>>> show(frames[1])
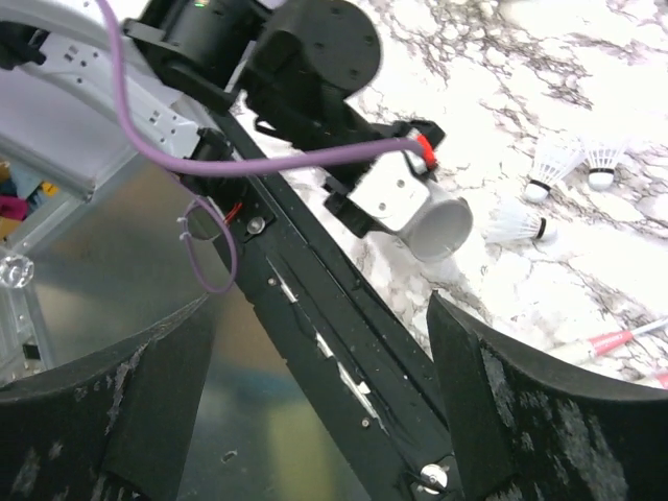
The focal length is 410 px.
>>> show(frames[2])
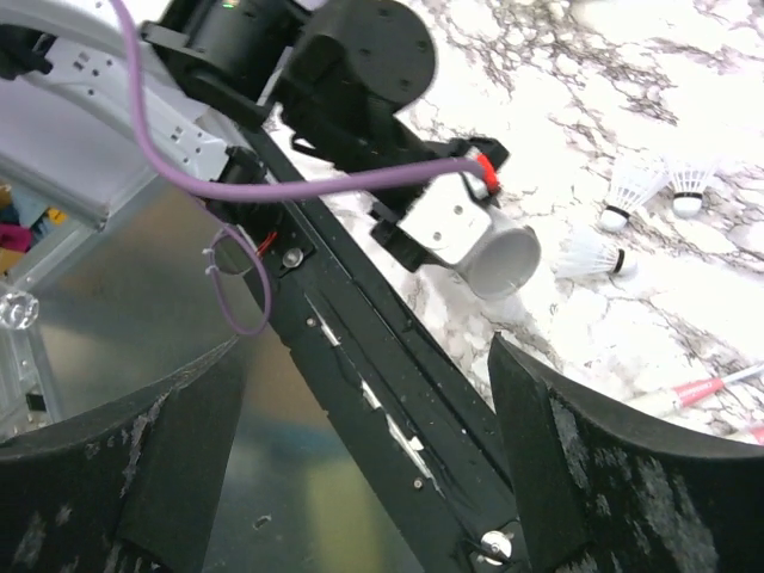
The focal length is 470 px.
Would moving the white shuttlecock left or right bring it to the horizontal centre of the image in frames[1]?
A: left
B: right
A
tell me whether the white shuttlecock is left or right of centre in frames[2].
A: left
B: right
B
